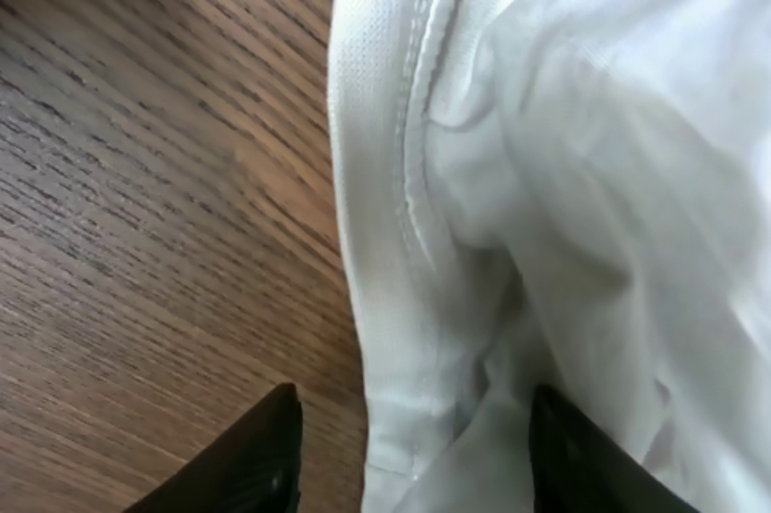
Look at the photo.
Question: How should I move — left/right, up/down — so the gripper aims at the white fabric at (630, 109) in inches?
Answer: 1 to the right, 2 up

